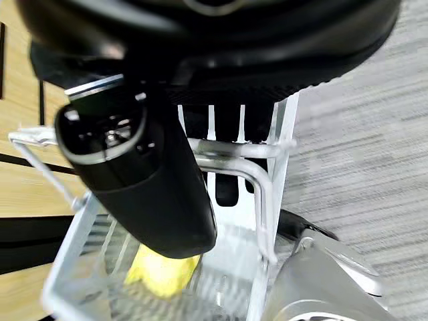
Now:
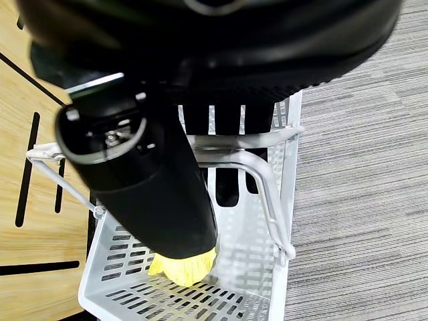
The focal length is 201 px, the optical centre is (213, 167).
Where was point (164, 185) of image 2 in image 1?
on the gripper
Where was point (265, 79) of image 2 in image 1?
on the gripper
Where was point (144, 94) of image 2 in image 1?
on the gripper
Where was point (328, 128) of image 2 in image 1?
hidden
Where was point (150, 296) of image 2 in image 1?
hidden
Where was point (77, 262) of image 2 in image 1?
hidden
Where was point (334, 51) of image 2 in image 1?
on the gripper
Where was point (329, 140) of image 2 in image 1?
hidden
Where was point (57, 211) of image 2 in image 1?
hidden
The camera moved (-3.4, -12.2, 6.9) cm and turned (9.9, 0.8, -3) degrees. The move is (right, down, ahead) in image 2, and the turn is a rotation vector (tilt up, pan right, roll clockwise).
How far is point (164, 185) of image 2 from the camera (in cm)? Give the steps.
Match in image 1: it moves with the camera, so can't triangulate
Depth ≈ 6.0 cm
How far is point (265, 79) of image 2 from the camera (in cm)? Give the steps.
Match in image 1: it moves with the camera, so can't triangulate
Depth ≈ 5.2 cm
